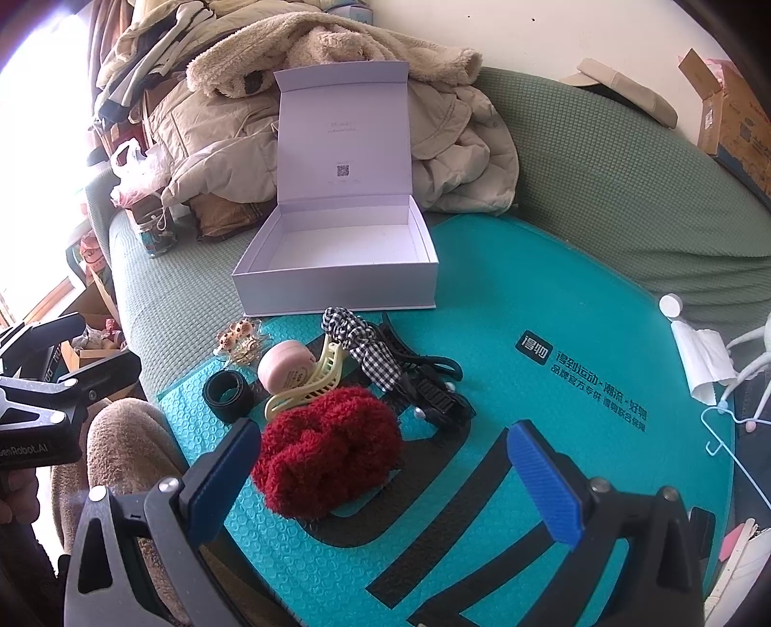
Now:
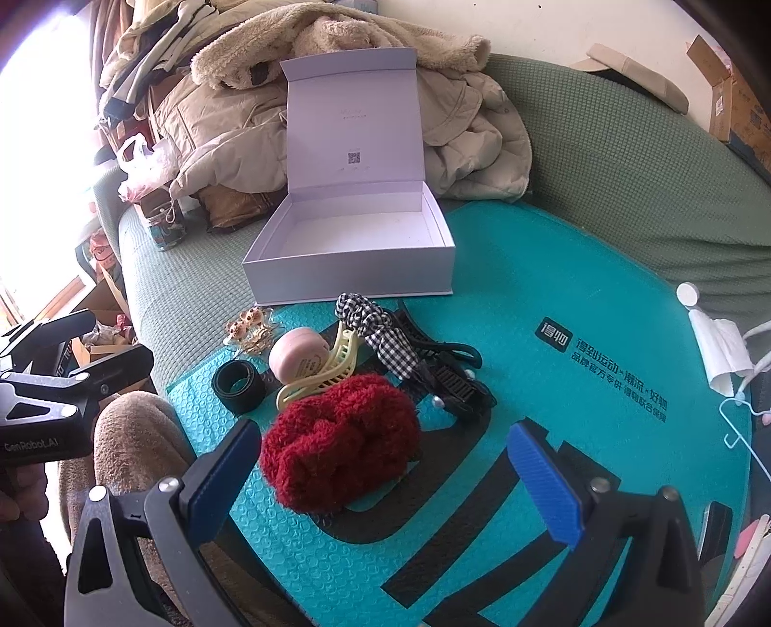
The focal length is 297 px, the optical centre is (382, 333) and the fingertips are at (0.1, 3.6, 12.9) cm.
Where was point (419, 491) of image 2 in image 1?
[401, 498]
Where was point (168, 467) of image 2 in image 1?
[160, 473]
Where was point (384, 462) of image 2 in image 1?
[367, 471]
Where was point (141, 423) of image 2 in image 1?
[134, 430]
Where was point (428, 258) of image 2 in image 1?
[412, 273]
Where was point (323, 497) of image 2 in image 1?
[310, 503]
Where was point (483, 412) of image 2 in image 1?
[462, 423]
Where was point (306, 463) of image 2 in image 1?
[294, 471]
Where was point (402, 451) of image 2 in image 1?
[384, 461]
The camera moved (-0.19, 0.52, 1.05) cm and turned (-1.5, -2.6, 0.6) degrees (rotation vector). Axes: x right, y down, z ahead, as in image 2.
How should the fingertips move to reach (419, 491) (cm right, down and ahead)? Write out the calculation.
In image 1: (401, 498)
Lens distortion: too large to triangulate
Depth ≈ 19.0 cm
Right of the camera ≈ 2.6 cm
Down from the camera ≈ 11.3 cm
Offset = (right, down, depth) - fingertips = (2.6, 11.3, 19.0) - (0.1, 3.6, 12.9) = (2.5, 7.7, 6.1) cm
Between the fingers? no
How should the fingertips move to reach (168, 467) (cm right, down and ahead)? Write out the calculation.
In image 1: (160, 473)
Lens distortion: too large to triangulate
Depth ≈ 18.5 cm
Right of the camera ≈ -18.3 cm
Down from the camera ≈ 11.4 cm
Offset = (right, down, depth) - fingertips = (-18.3, 11.4, 18.5) - (0.1, 3.6, 12.9) = (-18.4, 7.8, 5.6) cm
Between the fingers? no
